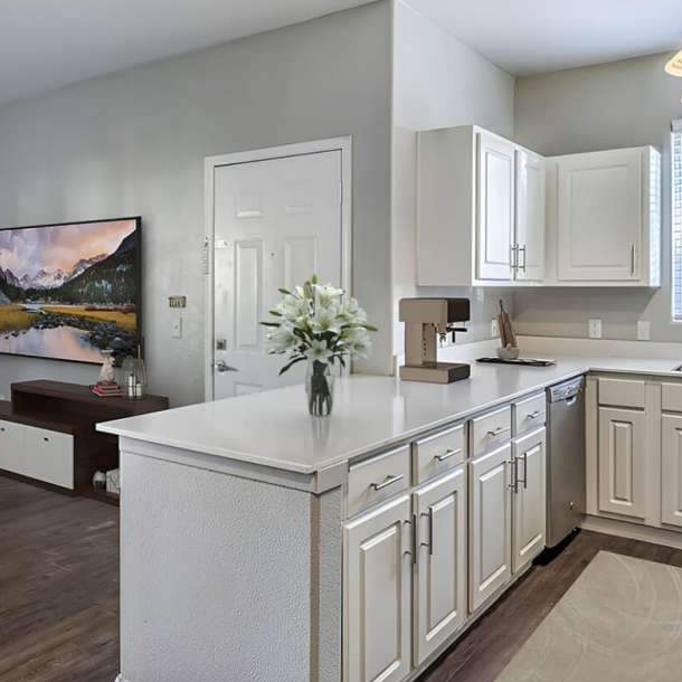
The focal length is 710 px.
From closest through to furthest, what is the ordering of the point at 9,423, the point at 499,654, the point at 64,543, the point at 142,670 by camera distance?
the point at 142,670 < the point at 499,654 < the point at 64,543 < the point at 9,423

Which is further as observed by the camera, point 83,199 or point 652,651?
point 83,199

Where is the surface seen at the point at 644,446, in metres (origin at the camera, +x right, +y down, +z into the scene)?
(1.52, 0.52, 3.75)

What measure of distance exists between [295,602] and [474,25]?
3.05 m

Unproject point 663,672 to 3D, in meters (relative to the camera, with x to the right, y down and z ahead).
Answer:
(1.11, 1.13, 2.64)

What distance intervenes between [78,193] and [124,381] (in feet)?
4.41

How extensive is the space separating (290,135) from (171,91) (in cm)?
101

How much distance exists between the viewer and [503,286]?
3.97 meters

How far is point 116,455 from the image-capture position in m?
4.59

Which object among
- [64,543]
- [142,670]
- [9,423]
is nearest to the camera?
[142,670]

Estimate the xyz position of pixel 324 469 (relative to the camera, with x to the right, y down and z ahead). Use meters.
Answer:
(-0.04, 0.32, 1.83)

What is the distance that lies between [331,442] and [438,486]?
56cm

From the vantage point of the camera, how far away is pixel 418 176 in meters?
3.55

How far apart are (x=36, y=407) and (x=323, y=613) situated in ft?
11.8

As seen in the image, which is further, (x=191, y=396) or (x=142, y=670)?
(x=191, y=396)

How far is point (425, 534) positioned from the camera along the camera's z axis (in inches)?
92.4

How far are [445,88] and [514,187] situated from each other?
0.65 m

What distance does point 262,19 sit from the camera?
3.52 meters

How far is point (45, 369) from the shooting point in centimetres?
512

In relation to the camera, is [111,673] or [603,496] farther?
[603,496]

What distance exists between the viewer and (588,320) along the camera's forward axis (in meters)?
4.53

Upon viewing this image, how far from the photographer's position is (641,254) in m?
4.10

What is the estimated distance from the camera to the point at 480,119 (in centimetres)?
417
